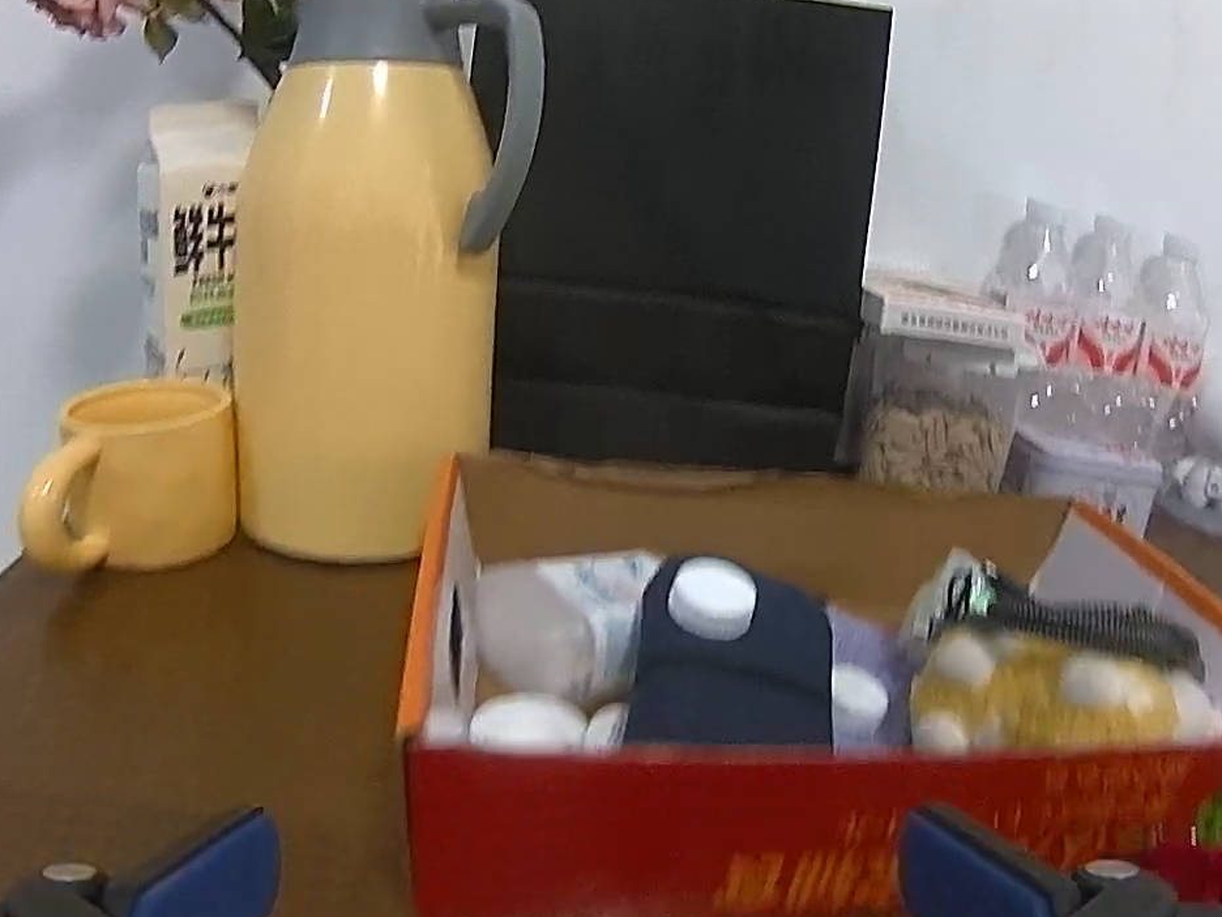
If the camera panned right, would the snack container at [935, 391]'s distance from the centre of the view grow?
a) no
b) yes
a) no
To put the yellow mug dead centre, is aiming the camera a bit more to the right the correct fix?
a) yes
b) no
b) no
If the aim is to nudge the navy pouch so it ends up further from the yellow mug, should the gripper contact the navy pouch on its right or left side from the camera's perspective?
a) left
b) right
a) left
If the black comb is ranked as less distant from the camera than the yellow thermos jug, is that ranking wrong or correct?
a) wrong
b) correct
b) correct
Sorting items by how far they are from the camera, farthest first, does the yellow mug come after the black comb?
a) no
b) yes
a) no
